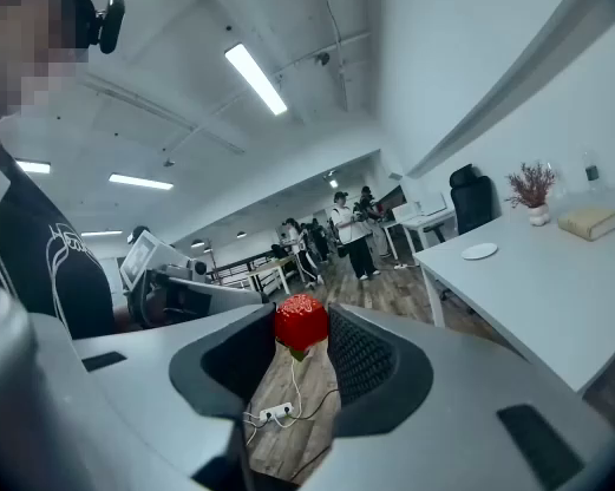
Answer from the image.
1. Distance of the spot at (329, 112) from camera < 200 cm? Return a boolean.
false
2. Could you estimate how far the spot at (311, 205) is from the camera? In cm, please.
I'd say 508.7 cm.
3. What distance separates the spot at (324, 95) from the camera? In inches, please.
Its depth is about 98.5 in.
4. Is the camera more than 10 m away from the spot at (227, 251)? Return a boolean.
false
